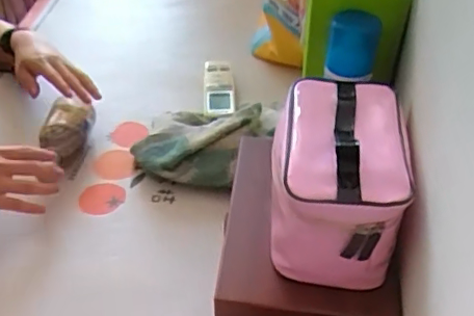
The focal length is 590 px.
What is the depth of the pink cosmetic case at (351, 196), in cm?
59.2
